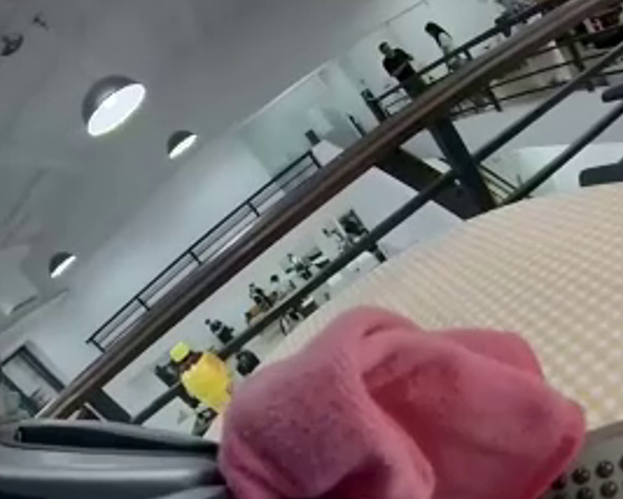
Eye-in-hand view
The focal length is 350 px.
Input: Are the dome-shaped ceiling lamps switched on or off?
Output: The dome-shaped ceiling lamps are switched on.
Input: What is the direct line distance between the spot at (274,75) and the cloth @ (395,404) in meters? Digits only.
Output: 6.347
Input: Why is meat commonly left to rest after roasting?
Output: Resting allows the juices to redistribute, so that less liquid is lost when the meat is carved.
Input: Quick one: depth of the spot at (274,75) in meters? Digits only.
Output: 5.686
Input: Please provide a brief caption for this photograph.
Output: Crumpled pink cloth beside a railing
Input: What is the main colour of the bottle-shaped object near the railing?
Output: The bottle-shaped object is mainly yellow.
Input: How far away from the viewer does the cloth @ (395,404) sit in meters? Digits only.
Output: 0.085
